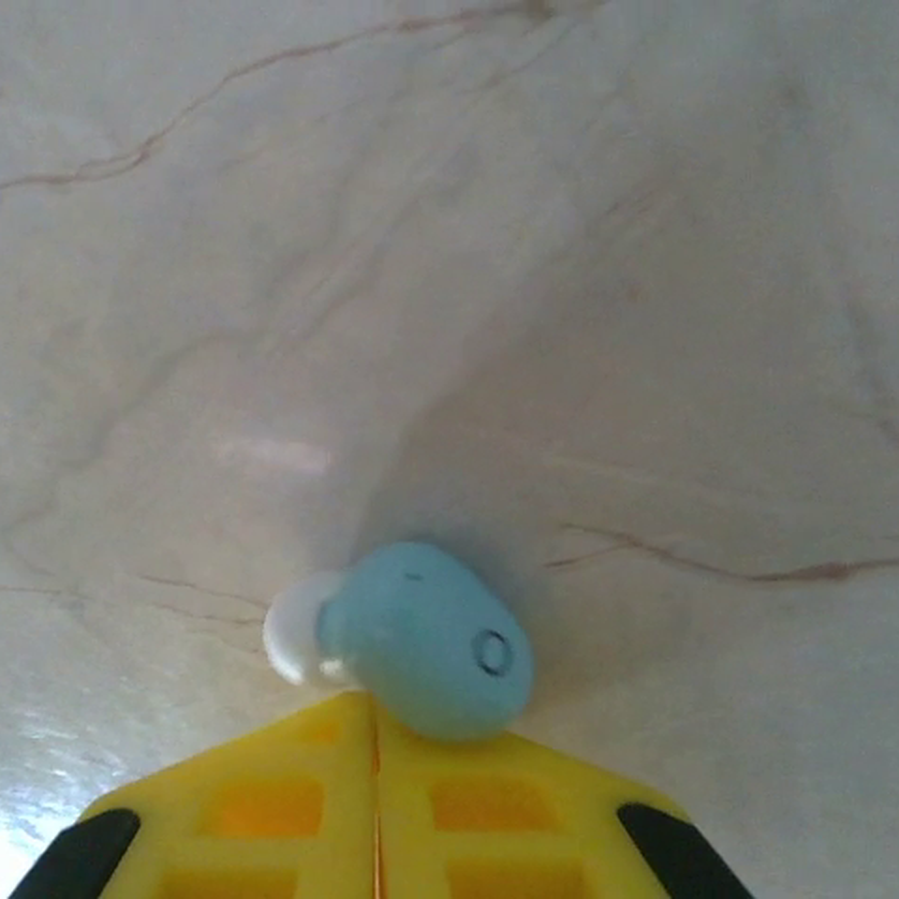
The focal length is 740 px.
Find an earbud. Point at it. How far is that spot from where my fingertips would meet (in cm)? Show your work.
Where the fingertips would meet: at (375, 729), depth ≈ 9.3 cm
Earbud: at (407, 628), depth ≈ 7.2 cm
Forward = object depth - fingertip depth = 7.2 - 9.3 = -2.1 cm
Right of the fingertips ≈ 0.3 cm
Down from the fingertips ≈ -1.8 cm
Distance = √(forward² + right² + down²) = √((-2.1)² + 0.3² + (-1.8)²) = 2.8 cm
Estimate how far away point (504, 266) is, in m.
0.063
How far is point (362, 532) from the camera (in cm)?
8.0
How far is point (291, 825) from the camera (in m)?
0.070
